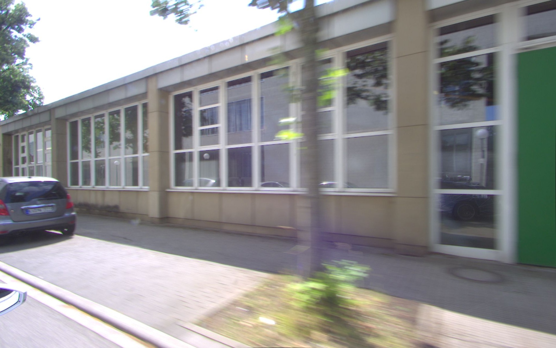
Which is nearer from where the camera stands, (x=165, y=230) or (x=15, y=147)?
(x=165, y=230)

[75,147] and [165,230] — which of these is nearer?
[165,230]

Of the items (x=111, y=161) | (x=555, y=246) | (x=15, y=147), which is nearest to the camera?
(x=555, y=246)

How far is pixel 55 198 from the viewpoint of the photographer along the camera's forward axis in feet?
24.0

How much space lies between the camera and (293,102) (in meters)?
3.29

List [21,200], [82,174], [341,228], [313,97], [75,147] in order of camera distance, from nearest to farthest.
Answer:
[313,97]
[341,228]
[21,200]
[82,174]
[75,147]

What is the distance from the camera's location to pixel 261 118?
758cm

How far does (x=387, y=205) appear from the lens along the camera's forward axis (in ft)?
18.6

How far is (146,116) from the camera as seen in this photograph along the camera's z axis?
11100 mm

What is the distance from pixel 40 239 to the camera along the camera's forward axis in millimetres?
7288

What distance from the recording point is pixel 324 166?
2.89m

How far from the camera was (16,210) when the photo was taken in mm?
6404

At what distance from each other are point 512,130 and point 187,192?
26.4ft

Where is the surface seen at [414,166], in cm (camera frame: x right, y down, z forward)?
(244, -22, 511)

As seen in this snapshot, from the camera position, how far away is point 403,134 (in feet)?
17.0

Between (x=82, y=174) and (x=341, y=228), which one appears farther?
(x=82, y=174)

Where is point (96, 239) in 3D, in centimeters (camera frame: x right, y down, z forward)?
(-456, 145, 714)

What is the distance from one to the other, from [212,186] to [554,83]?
8.20m

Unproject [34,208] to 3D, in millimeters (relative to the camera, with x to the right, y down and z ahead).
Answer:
(-5952, 686, 6941)

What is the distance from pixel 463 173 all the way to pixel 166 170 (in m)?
8.20

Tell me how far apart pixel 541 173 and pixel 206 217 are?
7543mm

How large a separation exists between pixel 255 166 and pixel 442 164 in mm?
4293

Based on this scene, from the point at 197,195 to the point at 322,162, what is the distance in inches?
256
